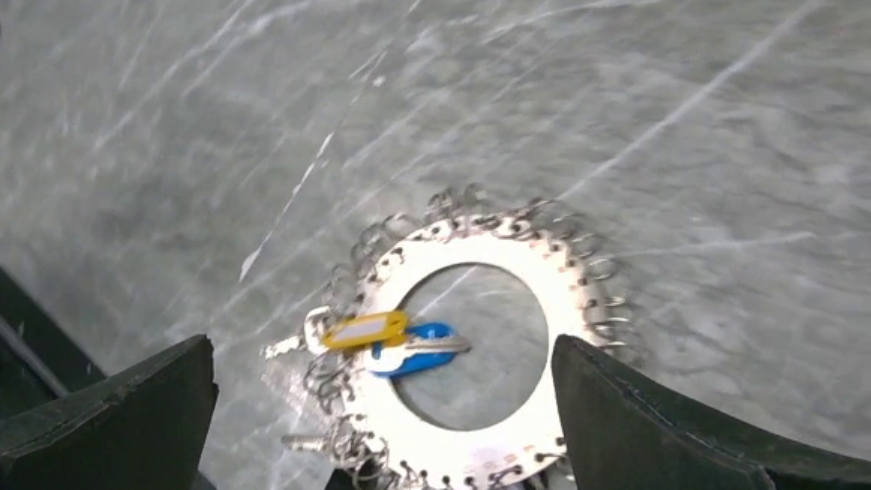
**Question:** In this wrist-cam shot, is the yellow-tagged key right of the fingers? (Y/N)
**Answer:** N

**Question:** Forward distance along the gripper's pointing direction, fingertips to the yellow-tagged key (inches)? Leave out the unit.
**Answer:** 3.7

